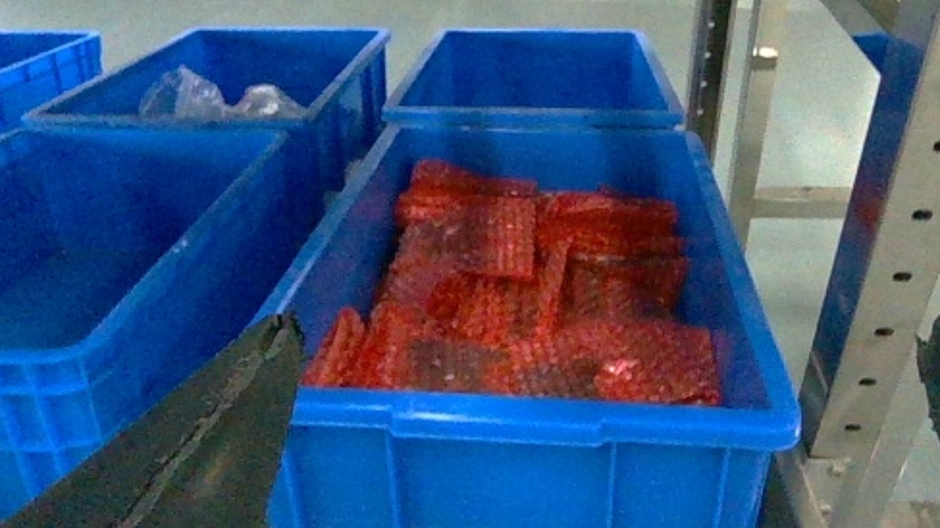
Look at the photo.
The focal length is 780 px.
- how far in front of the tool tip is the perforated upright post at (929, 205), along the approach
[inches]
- Approximately 13.1 inches.
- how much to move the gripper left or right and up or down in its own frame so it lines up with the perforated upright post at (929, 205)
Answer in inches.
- It's 9.1 inches to the right and 7.7 inches down in the gripper's frame.
